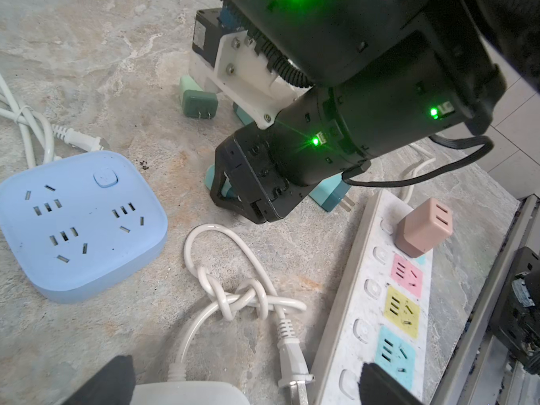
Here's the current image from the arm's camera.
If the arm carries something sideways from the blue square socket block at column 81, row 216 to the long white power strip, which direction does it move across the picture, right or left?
right
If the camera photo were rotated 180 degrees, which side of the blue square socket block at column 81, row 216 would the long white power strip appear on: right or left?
left
